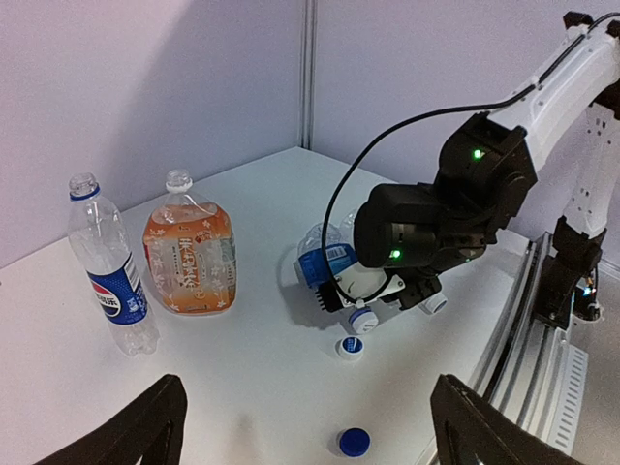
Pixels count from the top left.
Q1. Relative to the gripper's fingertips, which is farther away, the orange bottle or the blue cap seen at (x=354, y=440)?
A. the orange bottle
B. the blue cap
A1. A.

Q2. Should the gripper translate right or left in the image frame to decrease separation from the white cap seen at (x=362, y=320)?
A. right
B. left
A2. A.

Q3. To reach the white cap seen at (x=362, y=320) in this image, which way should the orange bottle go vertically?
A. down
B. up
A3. A.

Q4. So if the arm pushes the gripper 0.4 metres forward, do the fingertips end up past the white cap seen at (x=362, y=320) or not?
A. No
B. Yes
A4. B.

